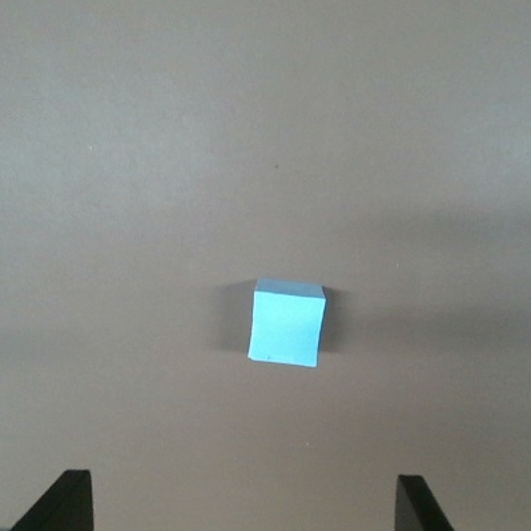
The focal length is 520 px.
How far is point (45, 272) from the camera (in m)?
0.49
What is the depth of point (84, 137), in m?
0.46
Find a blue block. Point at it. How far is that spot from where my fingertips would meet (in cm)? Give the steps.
Where the fingertips would meet: at (244, 504), depth ≈ 16.4 cm
Blue block: at (289, 309), depth ≈ 42.7 cm
Forward = object depth − fingertip depth = 42.7 − 16.4 = 26.3 cm
Right of the fingertips ≈ 2.1 cm
Down from the fingertips ≈ -6.2 cm
Distance = √(forward² + right² + down²) = √(26.3² + 2.1² + (-6.2)²) = 27.1 cm
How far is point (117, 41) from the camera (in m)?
0.44
